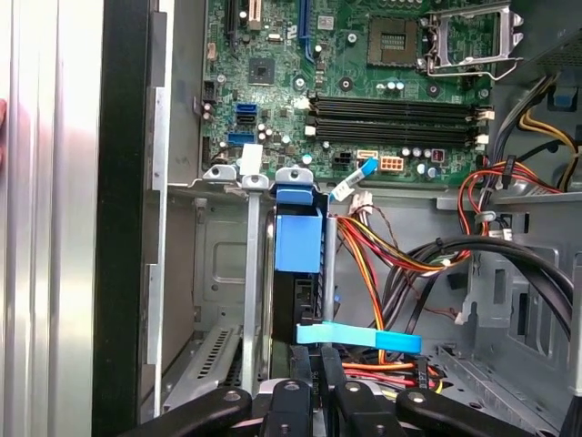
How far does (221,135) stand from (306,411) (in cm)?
25.3

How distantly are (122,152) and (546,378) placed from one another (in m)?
0.284

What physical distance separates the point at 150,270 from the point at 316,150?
0.627 ft

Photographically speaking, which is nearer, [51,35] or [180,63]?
[180,63]

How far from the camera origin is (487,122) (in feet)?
1.011

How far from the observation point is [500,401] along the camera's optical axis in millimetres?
228

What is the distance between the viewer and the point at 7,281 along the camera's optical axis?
32.5 cm

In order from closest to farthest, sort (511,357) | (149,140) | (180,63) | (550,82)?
(149,140) < (180,63) < (511,357) < (550,82)

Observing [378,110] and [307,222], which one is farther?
[378,110]

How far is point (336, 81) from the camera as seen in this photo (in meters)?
0.308

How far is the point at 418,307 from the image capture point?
322 mm

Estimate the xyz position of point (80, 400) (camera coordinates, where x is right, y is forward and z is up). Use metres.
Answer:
(-0.196, 0.331, -0.164)

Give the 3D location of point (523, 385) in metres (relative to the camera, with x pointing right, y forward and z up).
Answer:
(0.167, 0.256, -0.117)

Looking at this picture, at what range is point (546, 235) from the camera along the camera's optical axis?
0.773 feet

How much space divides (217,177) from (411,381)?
0.128 metres

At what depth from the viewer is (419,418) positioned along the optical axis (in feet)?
0.324

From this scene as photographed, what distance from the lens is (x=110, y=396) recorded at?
15.2 centimetres
